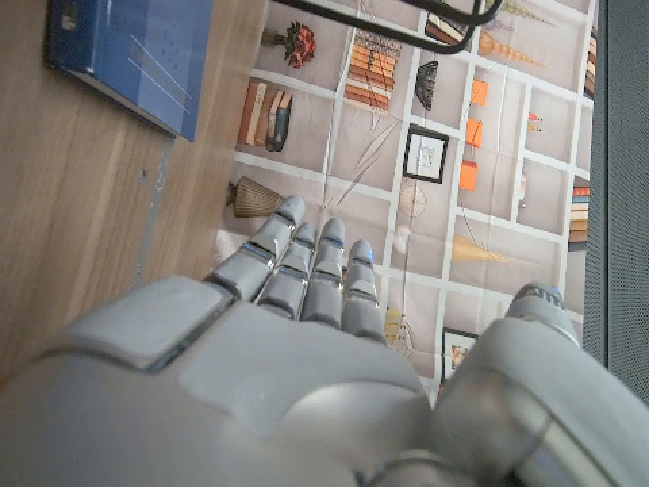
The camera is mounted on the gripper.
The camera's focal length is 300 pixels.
So how much further back is point (x=626, y=77) than the blue slab seen at (x=130, y=54), then, in millimeters? Use a full sentence. Answer: Point (x=626, y=77) is farther from the camera than the blue slab seen at (x=130, y=54) by 1104mm.
Point (x=629, y=125) vs point (x=18, y=329): is the first one farther from the camera? (yes/no) Answer: Yes
Say which is more distant from the camera: point (x=237, y=118) or point (x=191, y=29). Use a full sentence. Answer: Of point (x=237, y=118) and point (x=191, y=29), the one sitting further away is point (x=237, y=118).
Work out how far point (x=552, y=269) is from the camera's viewpoint. (Unit: millimeters) Use a full sentence. Answer: Along the camera's viewing axis, point (x=552, y=269) is 684mm out.
